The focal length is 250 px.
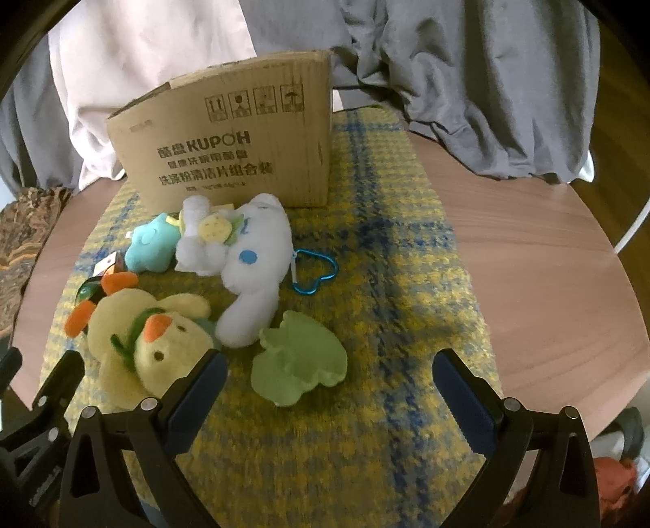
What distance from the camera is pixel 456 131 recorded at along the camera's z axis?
33.3 cm

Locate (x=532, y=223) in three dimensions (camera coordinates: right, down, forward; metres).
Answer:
(0.285, -0.078, 0.259)

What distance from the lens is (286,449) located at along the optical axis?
13.6cm

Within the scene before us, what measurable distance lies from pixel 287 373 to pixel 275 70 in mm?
205

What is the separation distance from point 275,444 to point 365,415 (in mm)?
63

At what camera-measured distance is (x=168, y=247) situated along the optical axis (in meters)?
0.21

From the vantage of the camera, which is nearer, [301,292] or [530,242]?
[301,292]

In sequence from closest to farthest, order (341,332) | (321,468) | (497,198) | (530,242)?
(321,468) < (341,332) < (530,242) < (497,198)

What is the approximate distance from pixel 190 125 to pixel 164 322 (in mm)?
167

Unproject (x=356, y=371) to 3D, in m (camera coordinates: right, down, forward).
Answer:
(0.019, 0.063, 0.165)

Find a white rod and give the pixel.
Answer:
[634,228]

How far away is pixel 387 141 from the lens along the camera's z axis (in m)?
0.34

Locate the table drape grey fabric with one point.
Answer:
(488,81)

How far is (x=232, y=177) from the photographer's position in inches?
8.59

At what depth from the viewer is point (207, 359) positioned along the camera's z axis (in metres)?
0.09

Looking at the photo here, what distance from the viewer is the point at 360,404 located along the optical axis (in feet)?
0.50

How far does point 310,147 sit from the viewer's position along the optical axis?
0.630 feet

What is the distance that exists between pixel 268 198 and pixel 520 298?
0.27m

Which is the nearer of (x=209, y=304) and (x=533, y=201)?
(x=209, y=304)
